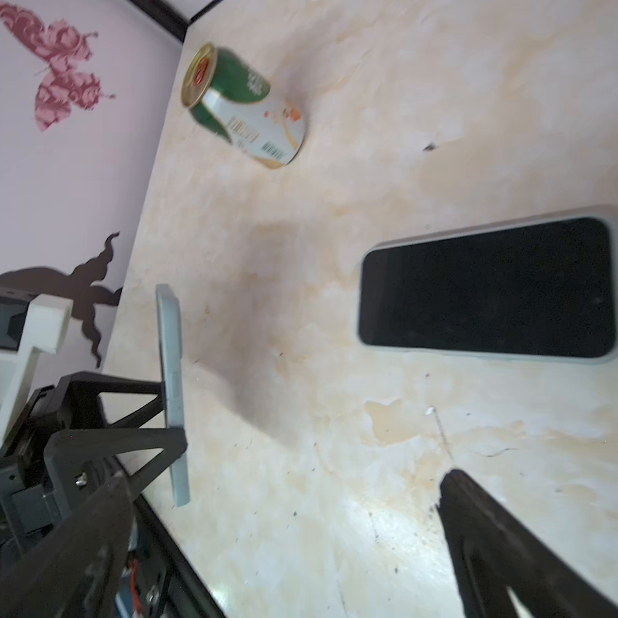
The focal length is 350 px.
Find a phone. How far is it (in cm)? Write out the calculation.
Position in the image: (511, 290)
Edges: (490, 356), (495, 226)
Apparent size = sqrt((495 - 490)^2 + (356 - 226)^2) = 130 px
Actual size ≈ 7.5 cm
Depth = focal length * actual size / apparent size = 350 * 7.5 / 130 = 20.2 cm
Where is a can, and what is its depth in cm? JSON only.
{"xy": [229, 97], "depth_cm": 29.7}
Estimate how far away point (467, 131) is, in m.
0.246
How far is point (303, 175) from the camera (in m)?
0.358
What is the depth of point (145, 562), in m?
0.409
